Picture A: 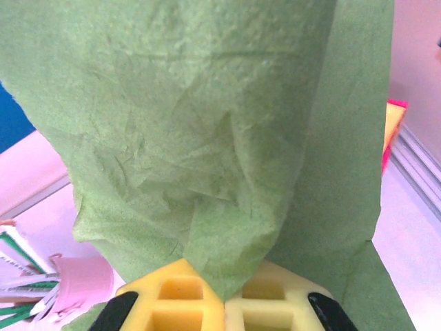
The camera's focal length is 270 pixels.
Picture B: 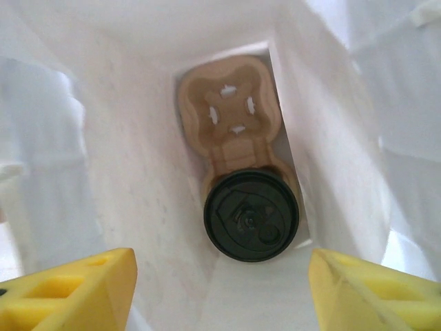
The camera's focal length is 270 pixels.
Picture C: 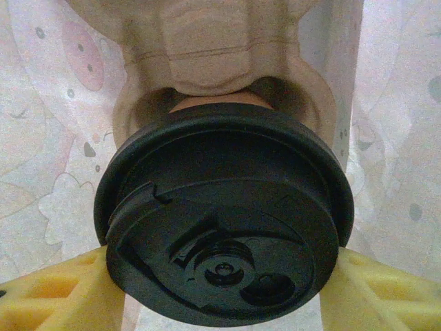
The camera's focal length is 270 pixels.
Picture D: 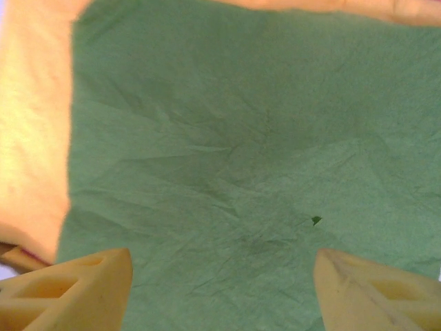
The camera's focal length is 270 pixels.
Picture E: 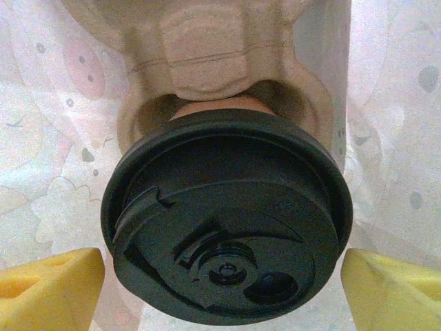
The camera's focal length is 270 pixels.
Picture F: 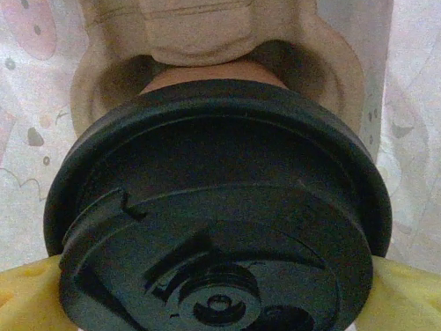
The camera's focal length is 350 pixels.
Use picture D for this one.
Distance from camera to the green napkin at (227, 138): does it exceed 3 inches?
Yes

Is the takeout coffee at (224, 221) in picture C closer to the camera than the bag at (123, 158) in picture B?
Yes

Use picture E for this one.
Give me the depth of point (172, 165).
Roughly 3.1 inches

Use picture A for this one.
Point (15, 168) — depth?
Roughly 22.2 inches

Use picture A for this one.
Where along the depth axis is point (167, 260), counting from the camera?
Roughly 3.8 inches

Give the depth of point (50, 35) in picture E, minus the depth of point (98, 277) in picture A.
-14.3 inches

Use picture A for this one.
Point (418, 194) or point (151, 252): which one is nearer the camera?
Point (151, 252)

